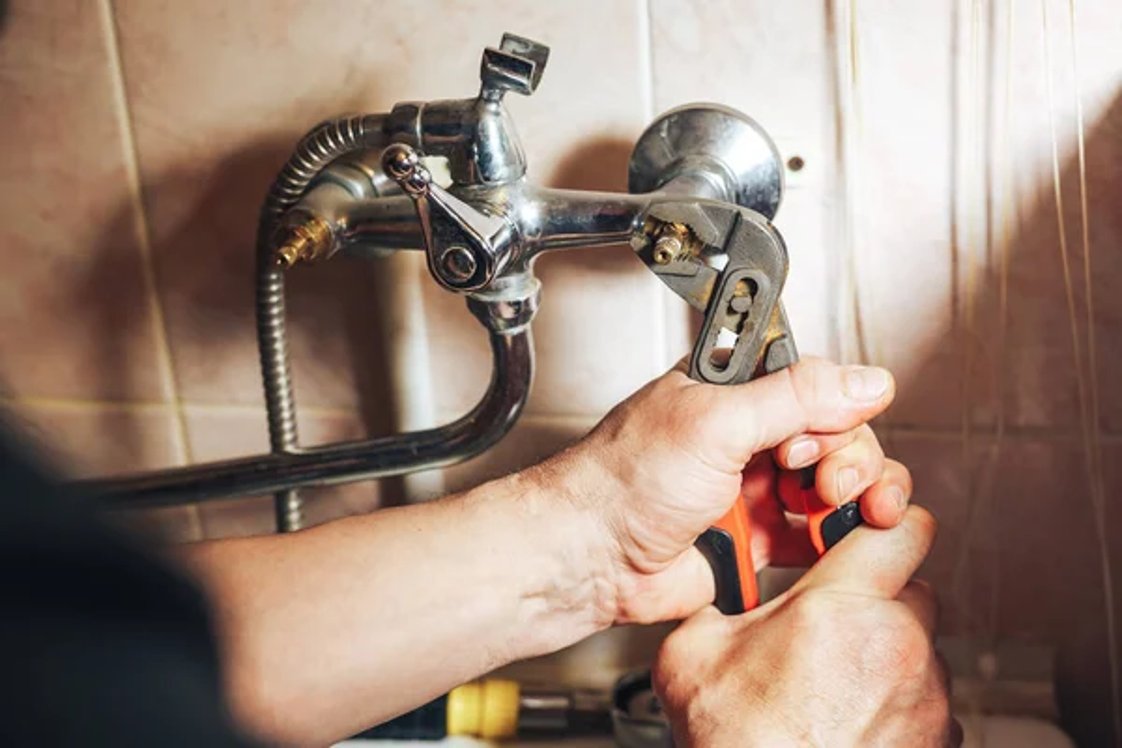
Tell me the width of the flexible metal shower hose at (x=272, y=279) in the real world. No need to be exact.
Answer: 12mm
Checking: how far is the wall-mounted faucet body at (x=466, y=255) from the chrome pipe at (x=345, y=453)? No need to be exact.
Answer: 149mm
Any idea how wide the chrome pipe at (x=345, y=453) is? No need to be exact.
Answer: 17mm
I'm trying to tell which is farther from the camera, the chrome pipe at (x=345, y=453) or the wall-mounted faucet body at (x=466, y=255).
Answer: the chrome pipe
